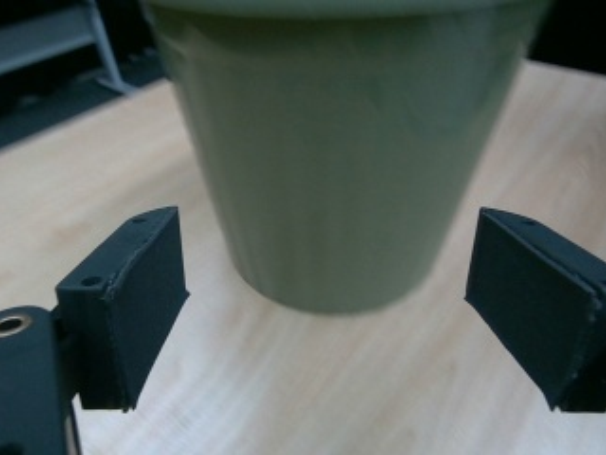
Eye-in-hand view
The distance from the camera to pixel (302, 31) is 5 inches.
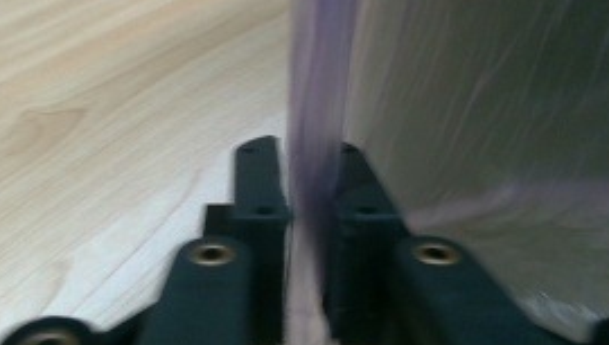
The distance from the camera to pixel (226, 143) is 8 inches.
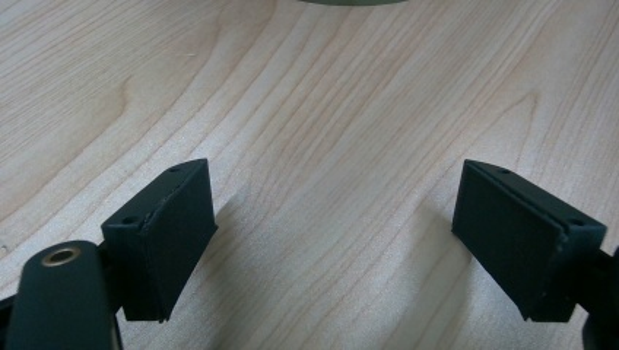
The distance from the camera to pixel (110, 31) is 6 inches.
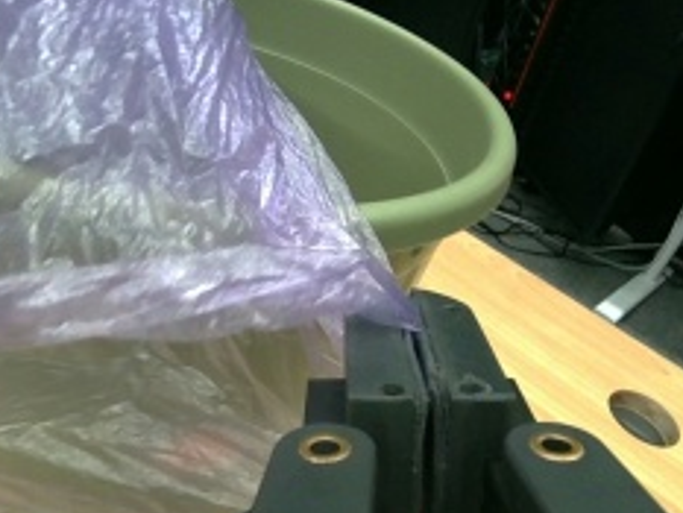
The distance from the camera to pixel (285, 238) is 4 inches.
